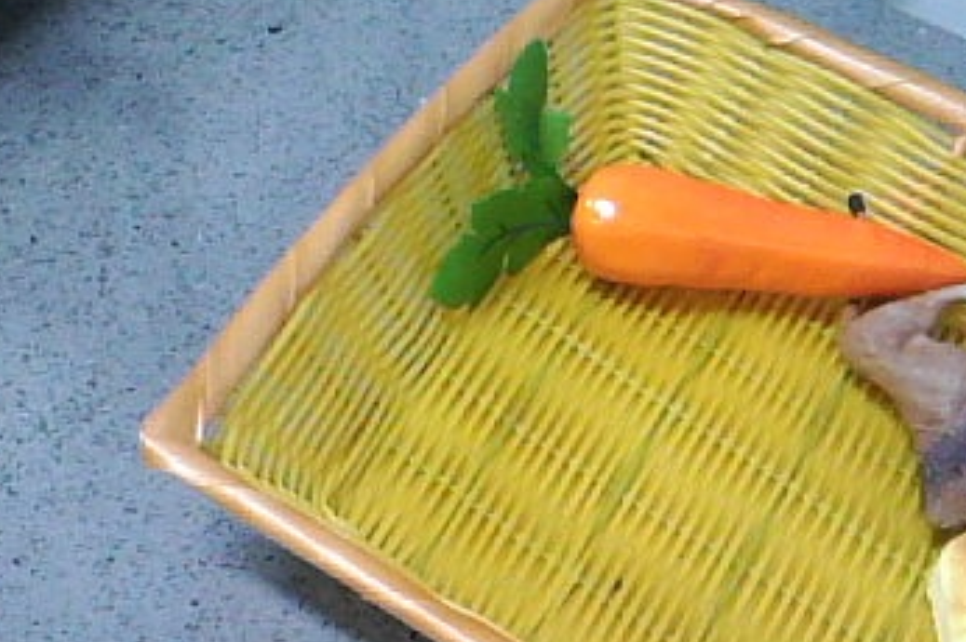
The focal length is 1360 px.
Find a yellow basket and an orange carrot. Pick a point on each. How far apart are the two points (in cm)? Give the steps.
Yellow basket: at (637, 498), depth ≈ 44.3 cm
Orange carrot: at (651, 227), depth ≈ 46.2 cm
Offset in the image plane ≈ 9.1 cm
Depth offset = 46.2 - 44.3 = 1.9 cm
Straight-line distance = √(offset in the image plane² + depth offset²) = √(9.1² + 1.9²) = 9.3 cm
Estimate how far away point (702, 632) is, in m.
0.414
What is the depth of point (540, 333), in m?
0.474
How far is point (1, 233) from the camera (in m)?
0.482
